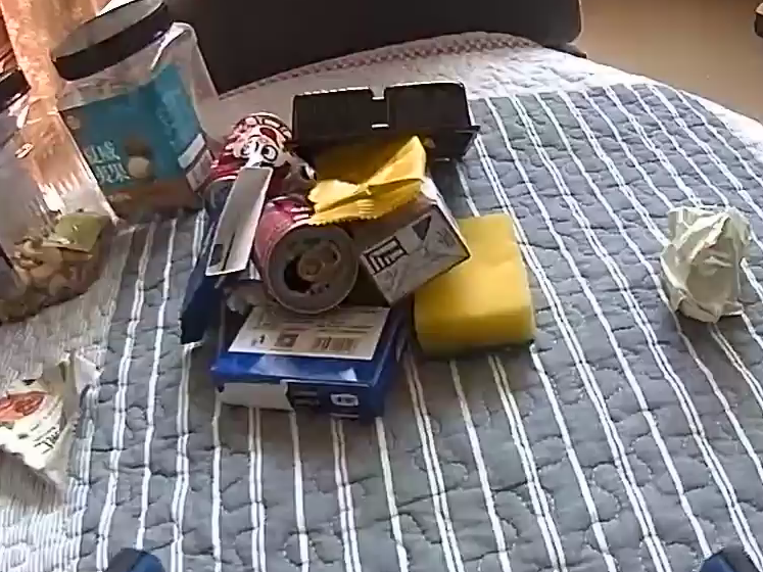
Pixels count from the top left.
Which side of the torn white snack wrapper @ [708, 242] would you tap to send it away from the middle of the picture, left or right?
Left
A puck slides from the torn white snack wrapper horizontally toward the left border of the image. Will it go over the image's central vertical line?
Yes
